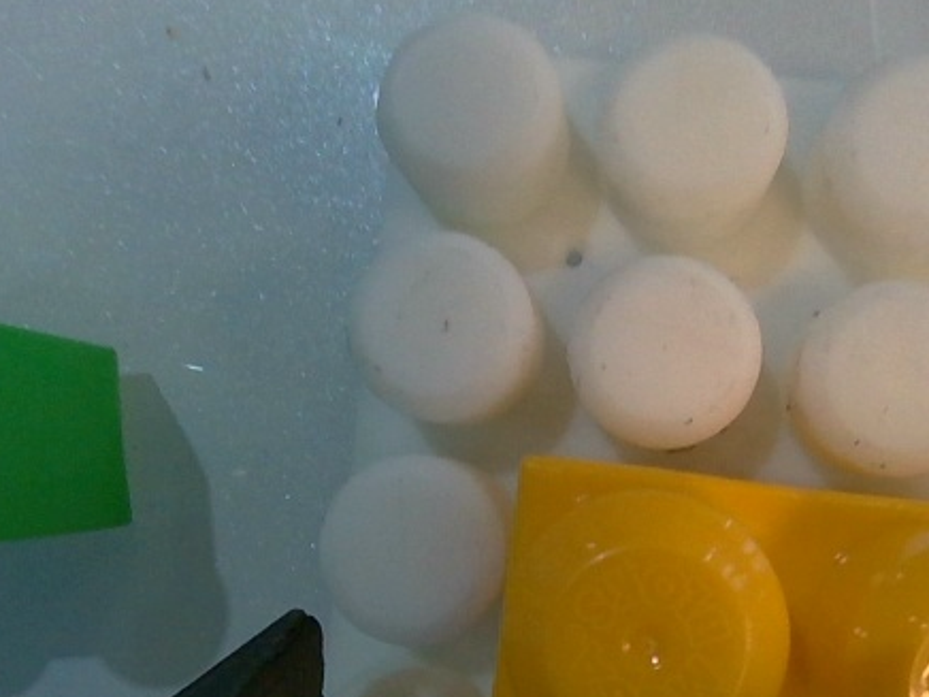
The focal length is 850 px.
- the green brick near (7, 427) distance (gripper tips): 9.6 cm
